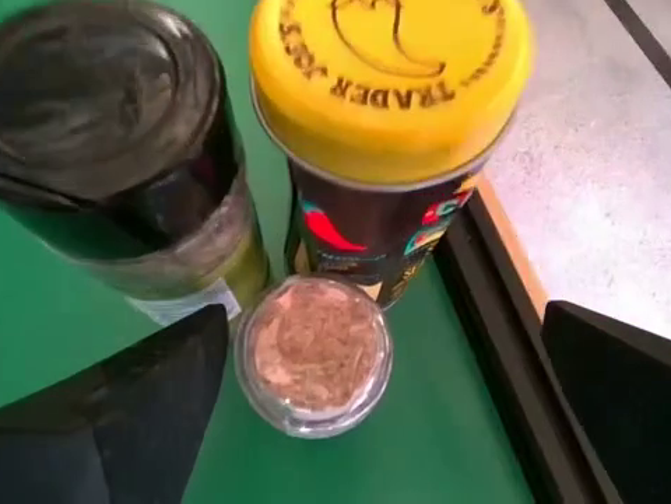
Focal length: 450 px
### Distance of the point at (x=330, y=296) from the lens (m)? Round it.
0.11 m

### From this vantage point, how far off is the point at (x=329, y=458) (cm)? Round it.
15 cm

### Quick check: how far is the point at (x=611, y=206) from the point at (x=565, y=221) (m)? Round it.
0.15 m

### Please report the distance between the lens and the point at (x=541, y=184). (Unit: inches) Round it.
48 in

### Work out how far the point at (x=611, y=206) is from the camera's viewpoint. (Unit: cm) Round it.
120 cm

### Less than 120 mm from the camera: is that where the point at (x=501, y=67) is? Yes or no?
yes

